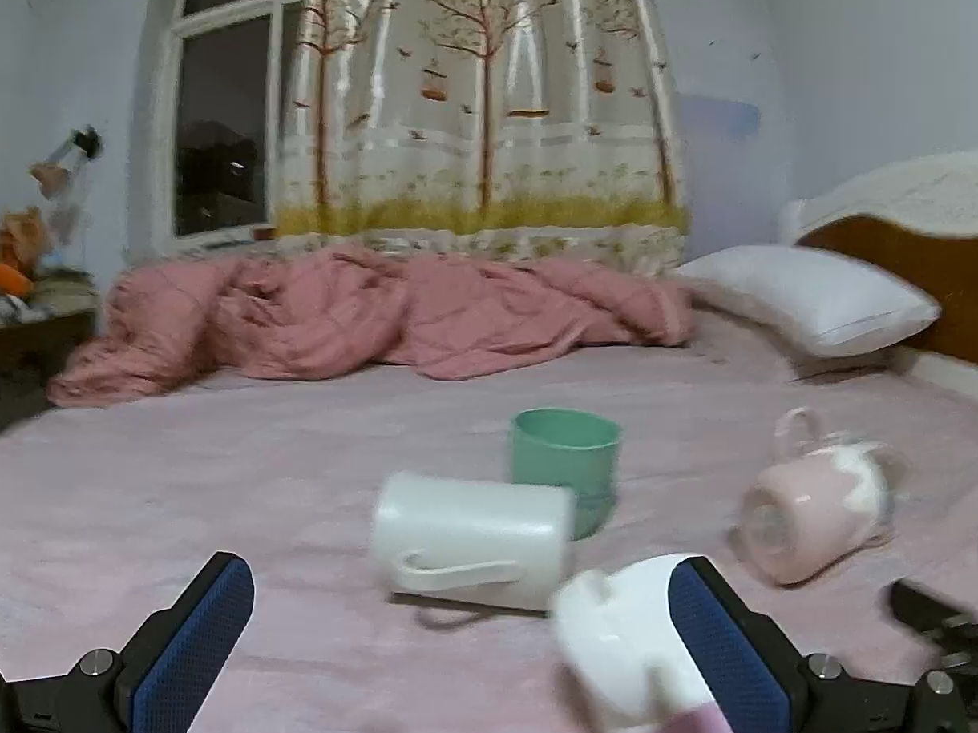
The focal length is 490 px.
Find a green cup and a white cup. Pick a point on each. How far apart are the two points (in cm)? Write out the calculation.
Green cup: at (572, 460), depth ≈ 35.4 cm
White cup: at (488, 543), depth ≈ 26.4 cm
Difference across the image ≈ 7.7 cm
Depth difference = 35.4 − 26.4 = 9.0 cm
Straight-line distance = √(difference across the image² + depth difference²) = √(7.7² + 9.0²) = 11.8 cm
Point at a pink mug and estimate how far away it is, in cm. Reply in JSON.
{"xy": [826, 500], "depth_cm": 25.0}
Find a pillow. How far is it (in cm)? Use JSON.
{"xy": [835, 304], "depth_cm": 70.2}
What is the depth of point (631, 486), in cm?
46.0
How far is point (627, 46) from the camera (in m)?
1.07
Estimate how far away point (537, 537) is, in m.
0.26
